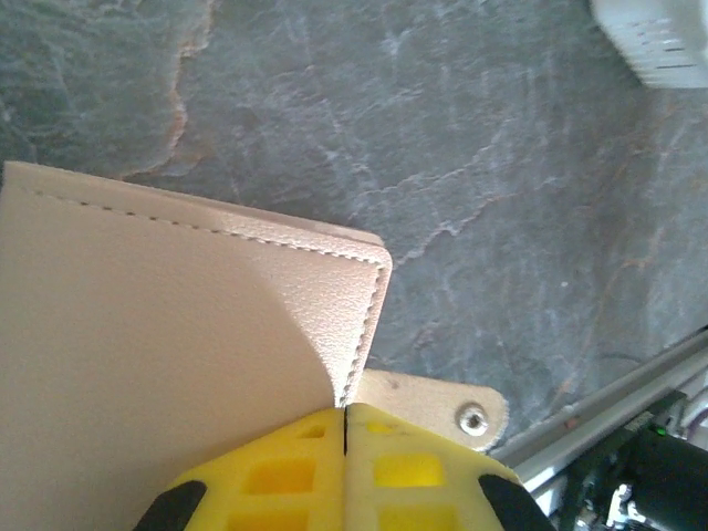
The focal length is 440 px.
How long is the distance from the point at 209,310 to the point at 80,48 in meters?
0.051

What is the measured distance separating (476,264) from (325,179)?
0.075 m

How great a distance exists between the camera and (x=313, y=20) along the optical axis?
101mm

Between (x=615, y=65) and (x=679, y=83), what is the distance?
3.3 cm

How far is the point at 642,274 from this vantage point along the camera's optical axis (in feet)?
0.892

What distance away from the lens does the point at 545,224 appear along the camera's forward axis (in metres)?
0.186

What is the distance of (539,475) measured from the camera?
24.1 centimetres

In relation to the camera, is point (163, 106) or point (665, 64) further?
point (665, 64)

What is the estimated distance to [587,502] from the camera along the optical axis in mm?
286

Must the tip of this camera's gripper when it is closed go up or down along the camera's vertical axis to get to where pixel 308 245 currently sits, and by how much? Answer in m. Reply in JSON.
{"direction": "up", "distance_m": 0.039}

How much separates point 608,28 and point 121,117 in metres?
0.187

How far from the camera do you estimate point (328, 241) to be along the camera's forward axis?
0.080 metres

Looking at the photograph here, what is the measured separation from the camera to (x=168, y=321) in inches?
2.78

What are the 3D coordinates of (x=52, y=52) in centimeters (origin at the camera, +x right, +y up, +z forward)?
(-5.0, 3.6, 7.3)

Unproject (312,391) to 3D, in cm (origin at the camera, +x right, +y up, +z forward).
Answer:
(-0.7, -2.4, 8.3)

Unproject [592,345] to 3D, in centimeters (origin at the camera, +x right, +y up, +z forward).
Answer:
(14.0, -4.5, 24.7)

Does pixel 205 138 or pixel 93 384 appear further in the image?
pixel 205 138

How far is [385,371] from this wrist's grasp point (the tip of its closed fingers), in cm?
5.1

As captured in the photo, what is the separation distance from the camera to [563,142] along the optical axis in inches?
7.09

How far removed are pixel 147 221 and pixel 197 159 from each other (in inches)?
1.14

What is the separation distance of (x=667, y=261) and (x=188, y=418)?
0.334 meters

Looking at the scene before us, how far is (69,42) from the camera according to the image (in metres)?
0.074

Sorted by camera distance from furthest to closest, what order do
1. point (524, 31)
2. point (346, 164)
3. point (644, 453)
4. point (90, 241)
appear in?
point (644, 453)
point (524, 31)
point (346, 164)
point (90, 241)

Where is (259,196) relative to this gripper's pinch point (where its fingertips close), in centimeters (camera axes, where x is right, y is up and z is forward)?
(-2.2, 5.1, 0.9)

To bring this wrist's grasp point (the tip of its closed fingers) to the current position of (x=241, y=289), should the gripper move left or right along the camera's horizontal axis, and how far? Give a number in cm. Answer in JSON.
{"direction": "left", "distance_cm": 2.0}

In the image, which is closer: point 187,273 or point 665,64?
point 187,273

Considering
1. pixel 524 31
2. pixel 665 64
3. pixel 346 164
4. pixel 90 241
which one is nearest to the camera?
pixel 90 241
